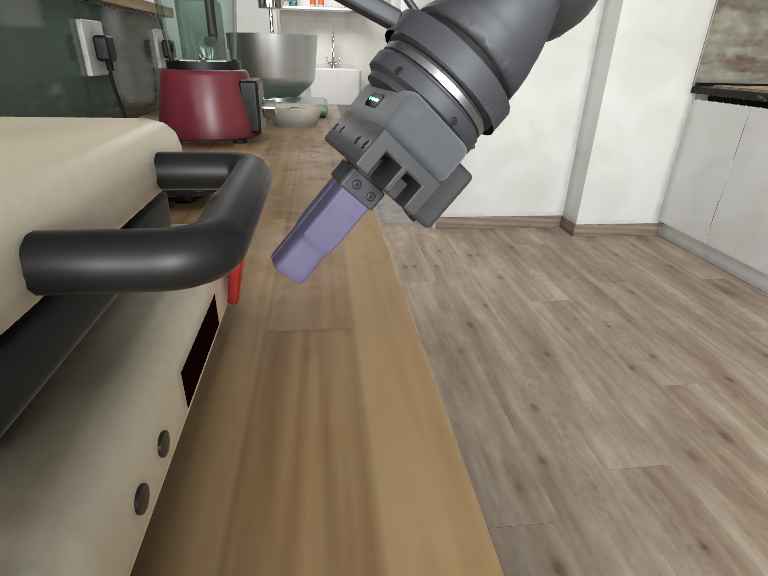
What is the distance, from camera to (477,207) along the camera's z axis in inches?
123.03

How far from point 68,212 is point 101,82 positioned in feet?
2.907

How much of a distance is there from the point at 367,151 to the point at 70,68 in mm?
768

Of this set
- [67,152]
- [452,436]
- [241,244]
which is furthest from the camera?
[452,436]

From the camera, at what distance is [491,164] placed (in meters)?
3.009

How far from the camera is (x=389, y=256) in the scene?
1.169 feet

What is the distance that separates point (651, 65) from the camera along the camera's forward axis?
2.675 m

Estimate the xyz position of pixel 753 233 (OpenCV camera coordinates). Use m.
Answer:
(1.866, -0.275, 2.413)

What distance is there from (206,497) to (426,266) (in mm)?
2456

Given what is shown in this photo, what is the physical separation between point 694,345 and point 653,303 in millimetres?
363

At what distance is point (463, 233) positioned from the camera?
308.5 cm

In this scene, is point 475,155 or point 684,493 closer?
point 684,493

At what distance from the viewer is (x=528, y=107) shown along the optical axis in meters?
2.881

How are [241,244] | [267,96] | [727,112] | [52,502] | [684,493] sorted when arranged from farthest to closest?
[727,112] > [684,493] > [267,96] > [241,244] > [52,502]

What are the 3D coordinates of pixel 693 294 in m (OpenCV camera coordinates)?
(1.531, 0.032, 2.363)

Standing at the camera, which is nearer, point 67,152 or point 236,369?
point 67,152

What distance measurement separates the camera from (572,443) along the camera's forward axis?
1.430 meters

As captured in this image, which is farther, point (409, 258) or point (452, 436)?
point (409, 258)

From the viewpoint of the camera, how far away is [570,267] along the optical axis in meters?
2.628

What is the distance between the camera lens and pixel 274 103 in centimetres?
78.7

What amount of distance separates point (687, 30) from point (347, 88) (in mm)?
3246

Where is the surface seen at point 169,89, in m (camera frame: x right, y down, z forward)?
(-0.322, -0.298, 0.718)

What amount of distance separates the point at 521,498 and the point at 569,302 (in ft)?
4.028
